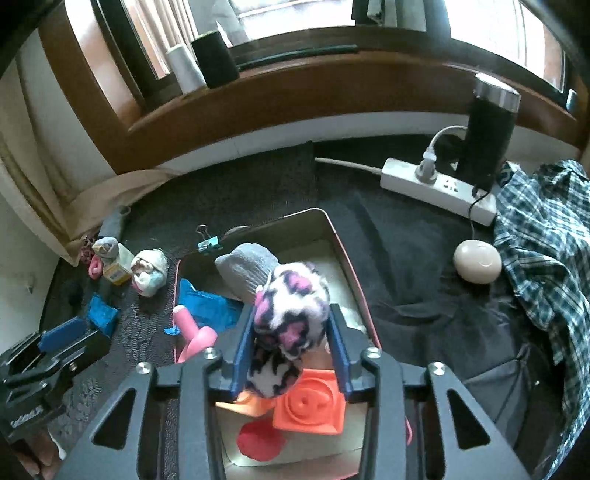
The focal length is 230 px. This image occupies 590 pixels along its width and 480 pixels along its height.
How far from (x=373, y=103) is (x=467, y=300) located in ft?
1.19

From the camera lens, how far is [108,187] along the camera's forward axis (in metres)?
0.41

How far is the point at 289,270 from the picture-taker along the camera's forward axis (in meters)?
0.11

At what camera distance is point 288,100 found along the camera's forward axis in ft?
1.10

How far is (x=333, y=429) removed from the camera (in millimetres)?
124

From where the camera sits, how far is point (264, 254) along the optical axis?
8.19 inches

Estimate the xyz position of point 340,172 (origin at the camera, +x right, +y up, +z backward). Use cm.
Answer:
(8.1, 12.7, -34.2)

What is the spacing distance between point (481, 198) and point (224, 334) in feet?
1.13

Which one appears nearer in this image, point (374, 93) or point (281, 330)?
point (281, 330)

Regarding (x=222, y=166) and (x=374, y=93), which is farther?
(x=222, y=166)

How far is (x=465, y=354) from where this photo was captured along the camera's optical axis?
0.17m

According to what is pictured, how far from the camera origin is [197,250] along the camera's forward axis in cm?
23.8

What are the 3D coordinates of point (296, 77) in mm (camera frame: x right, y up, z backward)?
(11, 294, -299)

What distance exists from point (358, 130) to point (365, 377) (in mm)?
436

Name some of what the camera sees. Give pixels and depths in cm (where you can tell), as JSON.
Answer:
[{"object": "grey sock", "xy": [247, 266], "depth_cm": 20.1}, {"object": "orange block", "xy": [309, 406], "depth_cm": 13.8}, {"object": "plaid shirt", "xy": [545, 251]}, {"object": "blue packet", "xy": [206, 310], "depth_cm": 19.4}, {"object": "red ball", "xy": [260, 441], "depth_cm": 13.9}, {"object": "binder clip", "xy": [208, 242], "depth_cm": 23.7}]

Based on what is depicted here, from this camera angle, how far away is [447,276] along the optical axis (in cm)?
21.6

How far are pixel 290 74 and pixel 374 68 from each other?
0.15 metres

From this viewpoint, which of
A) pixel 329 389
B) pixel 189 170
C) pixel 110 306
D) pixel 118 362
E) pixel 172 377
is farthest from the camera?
pixel 189 170
